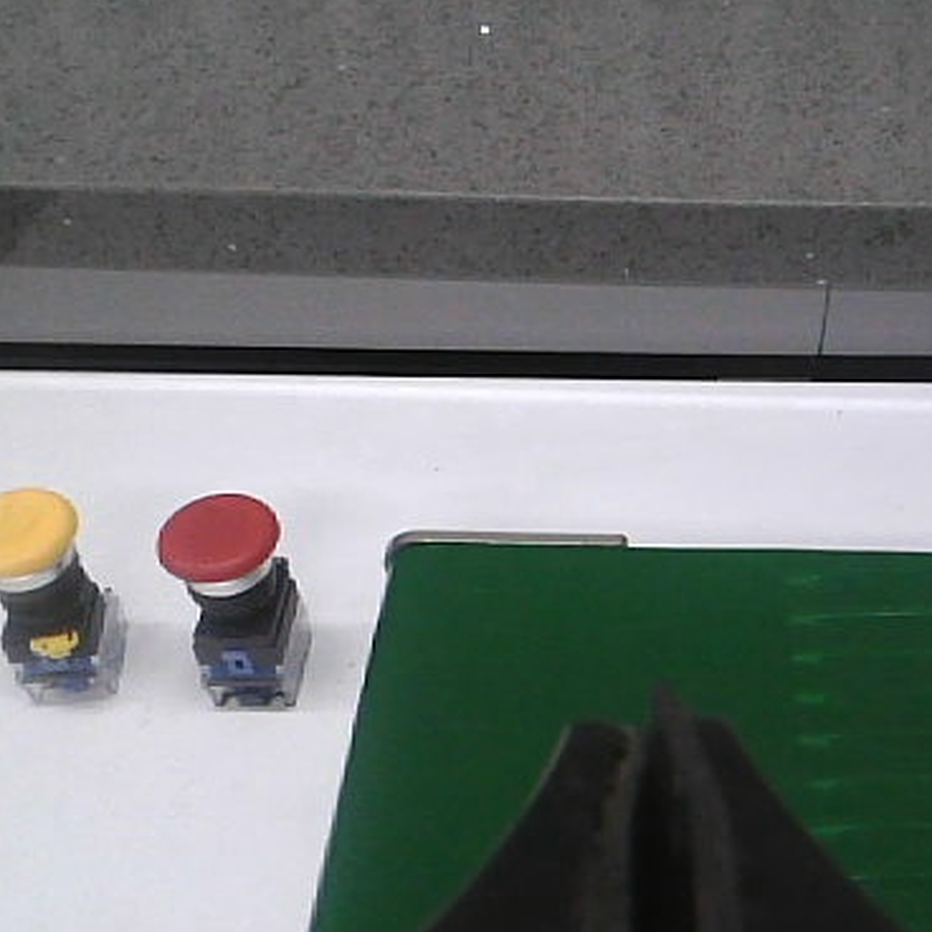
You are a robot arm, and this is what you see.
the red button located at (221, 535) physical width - 4 centimeters.
